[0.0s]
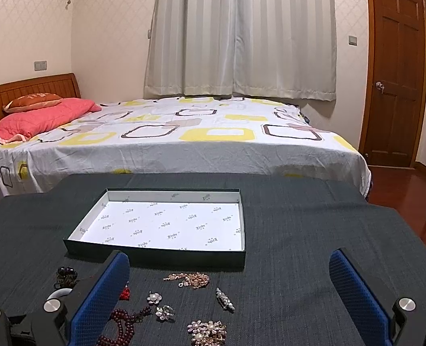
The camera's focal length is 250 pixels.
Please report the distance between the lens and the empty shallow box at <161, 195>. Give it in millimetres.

556 mm

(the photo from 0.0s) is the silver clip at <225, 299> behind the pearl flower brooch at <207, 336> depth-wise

Yes

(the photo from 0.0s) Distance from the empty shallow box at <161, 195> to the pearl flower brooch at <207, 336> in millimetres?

357 mm

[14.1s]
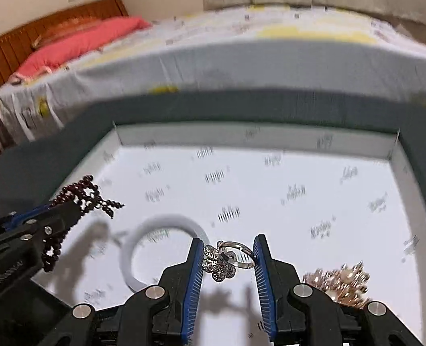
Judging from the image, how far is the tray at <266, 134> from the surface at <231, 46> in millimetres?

283 mm

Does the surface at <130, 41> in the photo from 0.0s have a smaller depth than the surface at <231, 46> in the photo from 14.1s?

No

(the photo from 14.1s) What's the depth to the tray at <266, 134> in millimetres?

237 mm

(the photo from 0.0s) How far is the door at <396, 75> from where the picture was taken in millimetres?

1756 mm

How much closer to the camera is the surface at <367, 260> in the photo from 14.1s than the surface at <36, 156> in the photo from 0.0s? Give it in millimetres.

721 mm

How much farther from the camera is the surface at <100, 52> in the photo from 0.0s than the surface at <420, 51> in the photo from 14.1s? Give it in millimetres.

1694 mm

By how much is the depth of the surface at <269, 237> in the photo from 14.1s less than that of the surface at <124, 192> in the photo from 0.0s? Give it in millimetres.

392 mm

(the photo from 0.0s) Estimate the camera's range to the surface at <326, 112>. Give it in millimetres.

2017 mm

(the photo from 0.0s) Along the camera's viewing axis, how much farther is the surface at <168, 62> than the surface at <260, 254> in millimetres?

1569 mm

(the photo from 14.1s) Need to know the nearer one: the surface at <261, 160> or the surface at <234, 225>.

The surface at <234, 225>

